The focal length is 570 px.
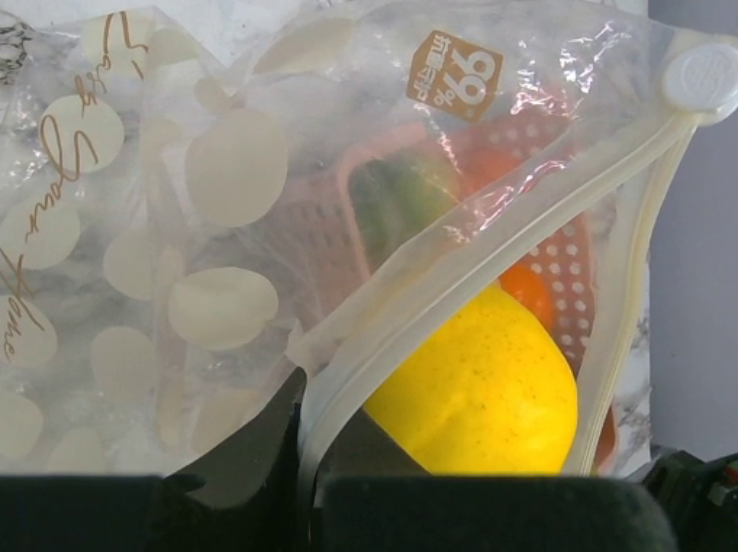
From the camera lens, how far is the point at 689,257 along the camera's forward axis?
2.174 feet

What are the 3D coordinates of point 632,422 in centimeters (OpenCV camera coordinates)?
(30.4, 16.9, 65.6)

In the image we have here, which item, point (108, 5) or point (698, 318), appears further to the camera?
point (698, 318)

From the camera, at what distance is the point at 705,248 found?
650 millimetres

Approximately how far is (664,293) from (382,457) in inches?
27.44

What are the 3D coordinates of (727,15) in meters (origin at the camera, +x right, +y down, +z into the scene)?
(0.371, -0.270, 0.615)

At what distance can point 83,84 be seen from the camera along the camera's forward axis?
270mm

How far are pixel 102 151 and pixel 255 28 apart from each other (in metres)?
0.115

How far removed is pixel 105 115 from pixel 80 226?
0.056 m

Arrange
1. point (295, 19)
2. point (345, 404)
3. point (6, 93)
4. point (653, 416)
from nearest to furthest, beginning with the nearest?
point (345, 404) → point (6, 93) → point (295, 19) → point (653, 416)

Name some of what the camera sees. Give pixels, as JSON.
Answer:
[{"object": "clear zip-top bag", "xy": [152, 238]}, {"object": "round yellow fruit", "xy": [484, 384]}]

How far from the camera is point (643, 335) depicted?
0.669 m

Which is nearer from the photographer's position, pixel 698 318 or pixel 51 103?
pixel 51 103

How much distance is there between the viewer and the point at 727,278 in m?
0.638

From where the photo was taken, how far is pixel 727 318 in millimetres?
643

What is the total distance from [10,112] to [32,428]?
0.146 meters

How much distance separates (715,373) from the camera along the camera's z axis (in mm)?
659

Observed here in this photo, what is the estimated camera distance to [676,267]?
67.4 centimetres
